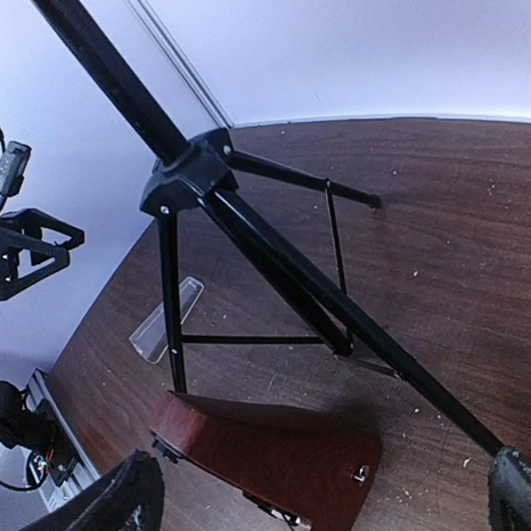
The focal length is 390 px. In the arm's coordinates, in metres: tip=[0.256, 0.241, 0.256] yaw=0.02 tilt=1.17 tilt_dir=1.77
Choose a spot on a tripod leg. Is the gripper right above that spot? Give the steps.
Tripod leg: at (245, 162)
Going straight down, the gripper lands at: (444, 518)
Offset right in the image ≈ -0.060 m
Offset up in the image ≈ 0.203 m
Image right, in the arm's axes = (cos(yaw), sin(yaw)) = (cos(0.02), sin(0.02)) = (1.000, 0.020)
Image up, in the arm's axes = (-sin(yaw), cos(yaw)) = (-0.020, 1.000)
Move = offset right × image right + offset up × image up = -0.060 × (1.000, 0.020) + 0.203 × (-0.020, 1.000) = (-0.064, 0.202) m
New position = tip + move = (0.256, 0.241) + (-0.064, 0.202) = (0.192, 0.443) m
Length of the move = √((-0.064)² + 0.202²) = 0.212 m
Lined up (within 0.02 m)? 0.212 ≥ 0.02, so no
